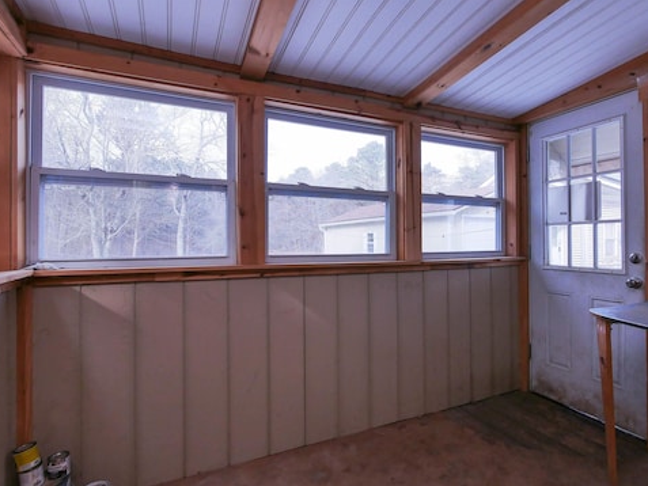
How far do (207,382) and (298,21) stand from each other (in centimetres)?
192

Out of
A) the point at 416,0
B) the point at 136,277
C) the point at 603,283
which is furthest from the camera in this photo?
the point at 603,283

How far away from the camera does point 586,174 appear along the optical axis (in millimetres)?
2428

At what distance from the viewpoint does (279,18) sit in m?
1.59

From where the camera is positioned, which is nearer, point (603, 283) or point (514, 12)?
point (514, 12)

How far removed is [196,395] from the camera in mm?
1999

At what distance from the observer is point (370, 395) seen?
2373mm

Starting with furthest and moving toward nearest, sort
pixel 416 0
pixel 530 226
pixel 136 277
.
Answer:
pixel 530 226, pixel 136 277, pixel 416 0

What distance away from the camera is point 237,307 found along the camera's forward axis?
207cm

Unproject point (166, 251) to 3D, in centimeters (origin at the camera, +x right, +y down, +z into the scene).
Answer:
(-85, 5, 205)

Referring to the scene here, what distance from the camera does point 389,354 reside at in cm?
242

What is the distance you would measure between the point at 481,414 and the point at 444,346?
1.72 feet

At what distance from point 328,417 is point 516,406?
4.76ft

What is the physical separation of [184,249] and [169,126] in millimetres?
681

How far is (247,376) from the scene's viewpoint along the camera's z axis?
209 cm

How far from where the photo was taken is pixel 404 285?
2472mm

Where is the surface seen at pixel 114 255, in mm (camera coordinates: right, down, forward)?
(-1077, 67, 1964)

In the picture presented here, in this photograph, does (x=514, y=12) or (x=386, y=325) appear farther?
(x=386, y=325)

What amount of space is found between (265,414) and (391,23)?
2.22 meters

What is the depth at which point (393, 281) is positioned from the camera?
2.44m

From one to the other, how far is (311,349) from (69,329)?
1232mm

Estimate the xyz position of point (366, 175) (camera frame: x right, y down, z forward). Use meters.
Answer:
(0.30, -0.47, 2.49)
